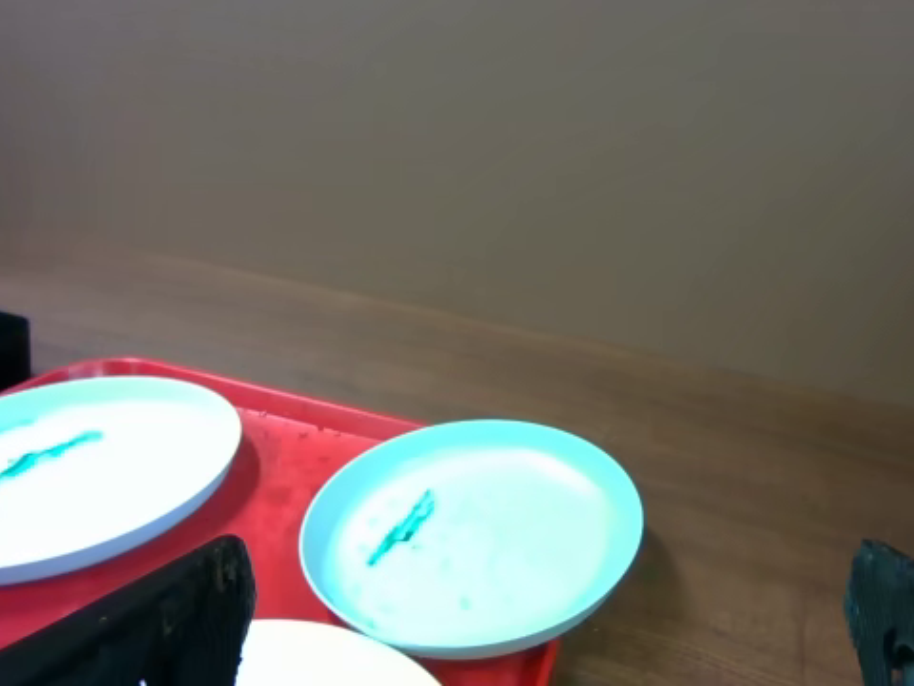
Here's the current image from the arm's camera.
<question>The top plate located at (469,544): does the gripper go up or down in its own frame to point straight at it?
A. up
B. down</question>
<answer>B</answer>
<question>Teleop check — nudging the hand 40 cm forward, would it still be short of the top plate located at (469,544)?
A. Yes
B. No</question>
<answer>B</answer>
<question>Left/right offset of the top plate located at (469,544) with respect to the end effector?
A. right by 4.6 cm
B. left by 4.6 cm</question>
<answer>B</answer>
